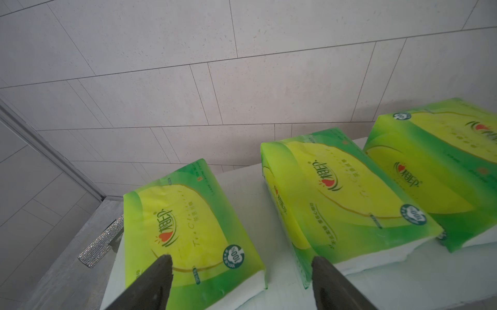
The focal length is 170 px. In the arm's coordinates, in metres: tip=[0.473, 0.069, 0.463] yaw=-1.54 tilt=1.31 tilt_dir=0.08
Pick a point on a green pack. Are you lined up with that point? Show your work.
Green pack: at (432, 144)
Where the gripper would land, going straight down: (251, 286)
Offset right in the picture ≈ 0.181 m
Offset up in the picture ≈ 0.100 m
Picture right, in the arm's axes = (cos(yaw), sin(yaw)) = (cos(-1.54), sin(-1.54)) = (0.031, -1.000)
Picture up, in the arm's axes = (-sin(yaw), cos(yaw)) = (1.000, 0.031)
Move = offset right × picture right + offset up × picture up = 0.181 × (0.031, -1.000) + 0.100 × (1.000, 0.031) = (0.106, -0.178) m
Target = tip + move = (0.473, 0.069) + (0.106, -0.178) = (0.579, -0.109) m
Distance to move = √(0.106² + (-0.178)²) = 0.207 m
Lined up (within 0.02 m)? 0.207 ≥ 0.02, so no
